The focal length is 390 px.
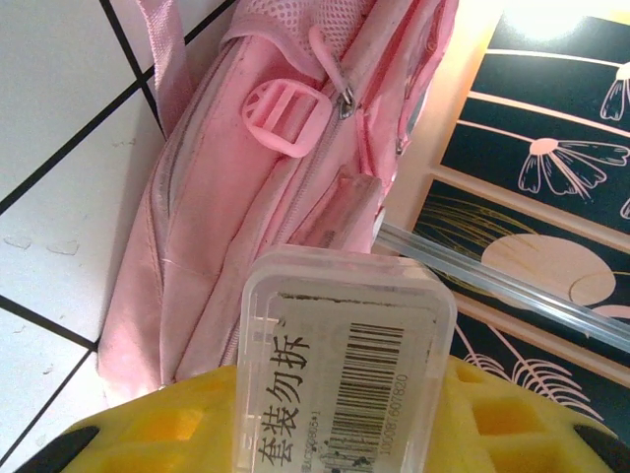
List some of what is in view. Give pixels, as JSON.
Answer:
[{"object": "clear plastic case", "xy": [345, 374]}]

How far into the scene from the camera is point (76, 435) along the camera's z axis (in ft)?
0.197

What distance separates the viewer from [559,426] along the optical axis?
6.3cm

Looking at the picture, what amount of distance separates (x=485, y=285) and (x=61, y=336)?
900 millimetres

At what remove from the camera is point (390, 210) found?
36.12 inches

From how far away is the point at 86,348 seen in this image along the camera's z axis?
205mm

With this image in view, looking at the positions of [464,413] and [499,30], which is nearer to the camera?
[464,413]

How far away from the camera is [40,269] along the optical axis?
0.522ft

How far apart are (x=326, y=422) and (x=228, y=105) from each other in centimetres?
15.0

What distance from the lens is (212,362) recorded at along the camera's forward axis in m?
0.186

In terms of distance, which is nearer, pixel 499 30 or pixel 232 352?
pixel 232 352

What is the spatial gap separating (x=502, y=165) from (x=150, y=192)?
63.5 centimetres

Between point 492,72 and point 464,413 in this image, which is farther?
point 492,72

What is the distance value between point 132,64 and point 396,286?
151 millimetres

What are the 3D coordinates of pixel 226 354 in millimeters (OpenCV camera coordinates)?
(-42, 57, 190)

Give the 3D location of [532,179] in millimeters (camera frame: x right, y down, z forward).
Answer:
(372, -100, 657)

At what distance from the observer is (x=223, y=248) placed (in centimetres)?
18.2

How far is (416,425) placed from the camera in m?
0.067
